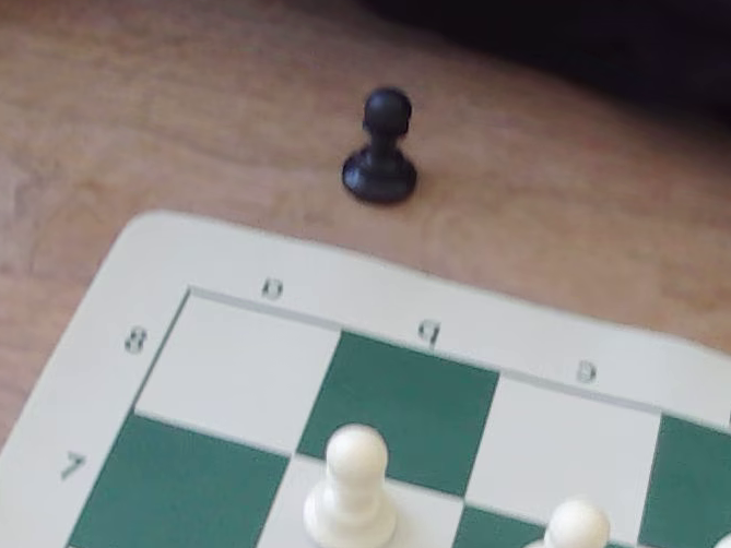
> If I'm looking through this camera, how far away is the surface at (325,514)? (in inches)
10.5 inches
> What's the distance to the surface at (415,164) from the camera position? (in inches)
13.8 inches
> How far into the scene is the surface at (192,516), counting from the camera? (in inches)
10.7 inches
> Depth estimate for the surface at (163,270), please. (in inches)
12.5 inches
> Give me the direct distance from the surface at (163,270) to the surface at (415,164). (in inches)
2.9 inches
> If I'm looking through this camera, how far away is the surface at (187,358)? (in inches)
11.8 inches
